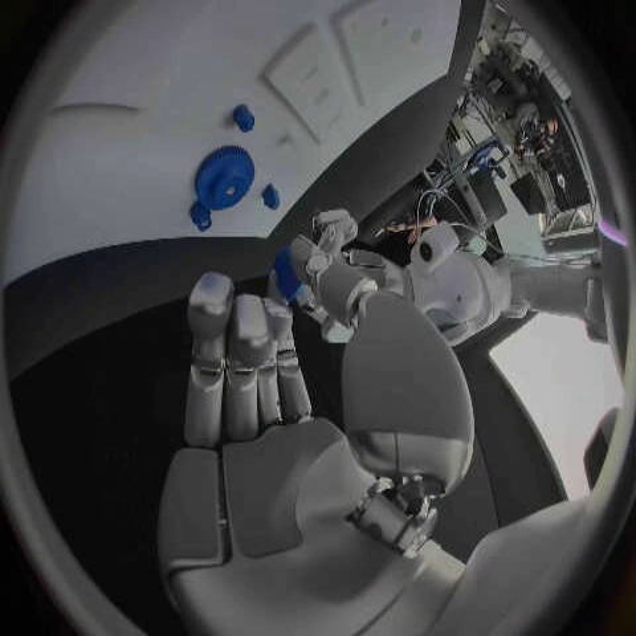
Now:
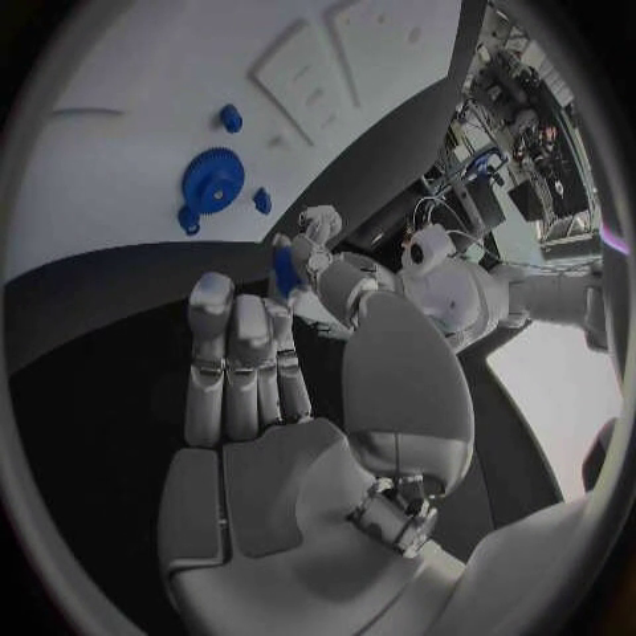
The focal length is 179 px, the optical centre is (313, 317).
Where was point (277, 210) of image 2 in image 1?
[284, 205]
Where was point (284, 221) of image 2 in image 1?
[291, 218]
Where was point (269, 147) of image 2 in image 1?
[278, 145]
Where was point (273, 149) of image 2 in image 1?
[282, 146]
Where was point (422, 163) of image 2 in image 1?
[423, 158]
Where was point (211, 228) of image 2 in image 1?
[222, 223]
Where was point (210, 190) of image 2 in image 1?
[222, 186]
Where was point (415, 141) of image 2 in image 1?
[417, 136]
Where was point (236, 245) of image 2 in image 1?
[244, 241]
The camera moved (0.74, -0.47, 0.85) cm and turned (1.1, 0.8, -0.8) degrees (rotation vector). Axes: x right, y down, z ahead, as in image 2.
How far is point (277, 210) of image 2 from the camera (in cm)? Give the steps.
Match in image 1: (284, 205)
Lens distortion: too large to triangulate
Depth by eye ~ 25.6 cm
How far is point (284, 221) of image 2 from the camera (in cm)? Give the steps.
Match in image 1: (291, 218)
Lens distortion: too large to triangulate
Depth by eye ~ 30.6 cm
